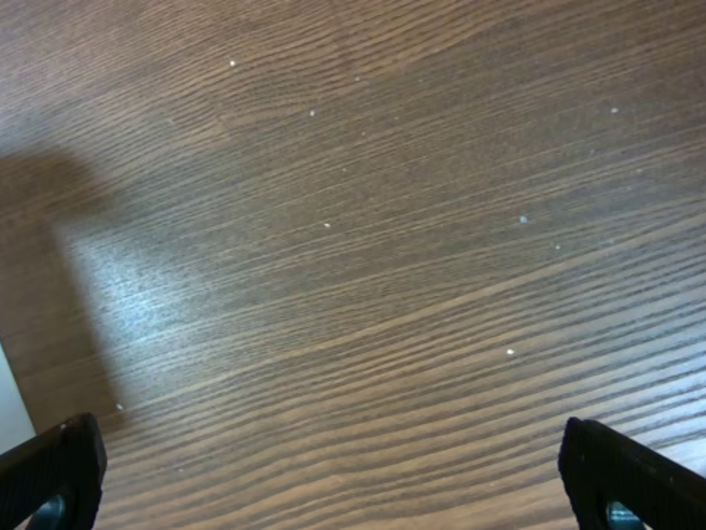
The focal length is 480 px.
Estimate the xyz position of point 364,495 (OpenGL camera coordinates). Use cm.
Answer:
(0.6, -12.6, -26.0)

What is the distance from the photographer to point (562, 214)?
0.24 metres

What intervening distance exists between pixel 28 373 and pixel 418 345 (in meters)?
0.23

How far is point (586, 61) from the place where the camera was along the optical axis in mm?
233

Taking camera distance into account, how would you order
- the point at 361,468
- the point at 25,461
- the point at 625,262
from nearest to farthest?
the point at 25,461
the point at 625,262
the point at 361,468

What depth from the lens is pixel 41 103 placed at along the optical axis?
0.867 feet

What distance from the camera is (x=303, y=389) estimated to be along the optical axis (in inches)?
10.20

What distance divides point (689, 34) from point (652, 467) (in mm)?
239

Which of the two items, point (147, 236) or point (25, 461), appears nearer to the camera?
point (25, 461)

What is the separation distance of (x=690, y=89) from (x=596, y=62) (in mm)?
46

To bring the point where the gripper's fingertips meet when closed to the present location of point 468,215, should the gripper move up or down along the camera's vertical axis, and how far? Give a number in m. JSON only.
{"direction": "up", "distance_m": 0.060}

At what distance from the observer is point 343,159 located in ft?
0.82

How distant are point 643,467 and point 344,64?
0.22 metres

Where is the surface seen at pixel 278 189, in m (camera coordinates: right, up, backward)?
(-0.040, 0.040, -0.253)

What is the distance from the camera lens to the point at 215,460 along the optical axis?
0.878 ft

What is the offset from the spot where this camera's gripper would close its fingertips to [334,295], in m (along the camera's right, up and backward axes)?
(-0.008, 0.019, -0.159)

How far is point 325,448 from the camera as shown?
26.0cm

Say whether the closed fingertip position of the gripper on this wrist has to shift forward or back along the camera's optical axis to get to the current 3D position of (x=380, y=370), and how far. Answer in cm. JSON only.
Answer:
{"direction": "forward", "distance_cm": 15.9}

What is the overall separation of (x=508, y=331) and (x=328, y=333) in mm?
93

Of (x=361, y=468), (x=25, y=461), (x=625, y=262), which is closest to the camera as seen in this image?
(x=25, y=461)

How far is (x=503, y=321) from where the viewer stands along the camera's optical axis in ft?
0.81

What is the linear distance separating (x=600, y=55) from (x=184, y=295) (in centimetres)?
24.7

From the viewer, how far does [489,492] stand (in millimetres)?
253

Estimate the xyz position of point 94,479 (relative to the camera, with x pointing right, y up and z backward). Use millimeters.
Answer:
(-49, -41, -90)

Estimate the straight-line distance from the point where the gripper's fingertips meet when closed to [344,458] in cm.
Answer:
17.9

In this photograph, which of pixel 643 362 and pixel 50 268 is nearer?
pixel 643 362
